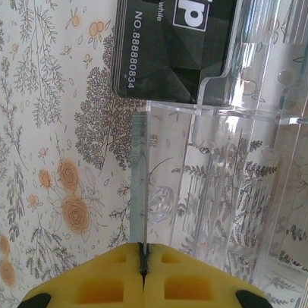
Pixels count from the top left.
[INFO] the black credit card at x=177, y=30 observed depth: 0.11 m
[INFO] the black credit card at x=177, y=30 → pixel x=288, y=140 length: 0.11 m
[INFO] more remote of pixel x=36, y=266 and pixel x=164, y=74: pixel x=36, y=266
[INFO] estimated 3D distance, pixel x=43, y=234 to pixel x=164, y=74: 0.29 m
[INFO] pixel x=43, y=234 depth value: 0.34 m
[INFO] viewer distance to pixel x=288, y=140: 0.19 m
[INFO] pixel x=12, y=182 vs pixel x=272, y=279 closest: pixel x=272, y=279
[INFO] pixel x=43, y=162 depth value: 0.32 m
